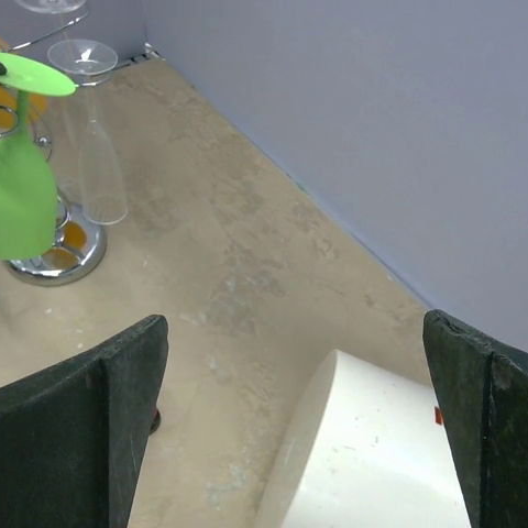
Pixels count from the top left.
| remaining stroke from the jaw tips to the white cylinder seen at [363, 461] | 0.8 inches |
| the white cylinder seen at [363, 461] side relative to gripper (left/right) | right |
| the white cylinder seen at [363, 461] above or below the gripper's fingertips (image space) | below |
